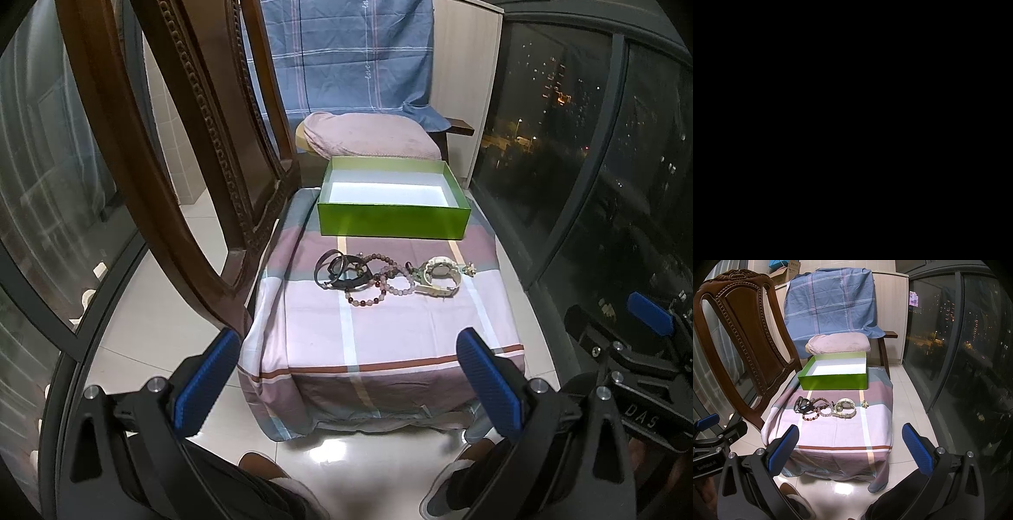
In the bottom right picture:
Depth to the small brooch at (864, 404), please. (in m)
It's 0.402 m away.

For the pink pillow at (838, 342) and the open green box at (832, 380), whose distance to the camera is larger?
The pink pillow is deeper.

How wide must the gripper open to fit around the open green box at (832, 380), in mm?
Around 297 mm across.

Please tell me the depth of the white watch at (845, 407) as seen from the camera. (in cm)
Approximately 41.0 cm.

